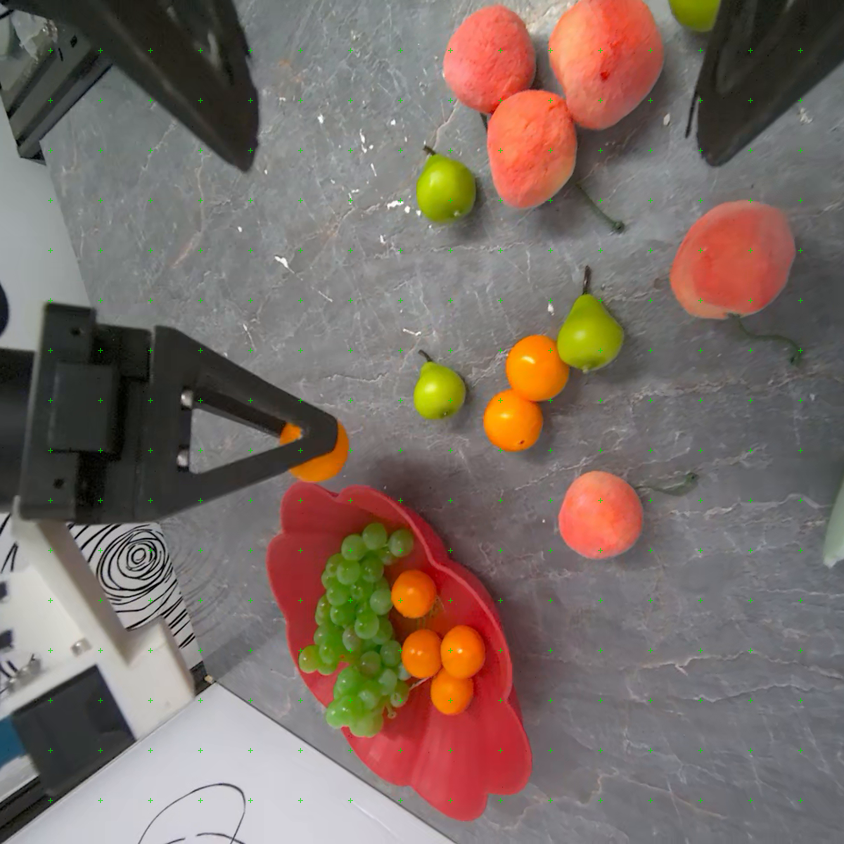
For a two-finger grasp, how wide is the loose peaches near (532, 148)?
38 millimetres.

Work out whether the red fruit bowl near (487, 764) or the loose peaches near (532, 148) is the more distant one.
The red fruit bowl.

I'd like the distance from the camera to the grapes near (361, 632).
365 millimetres.

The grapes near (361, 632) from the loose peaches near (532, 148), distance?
329 millimetres.

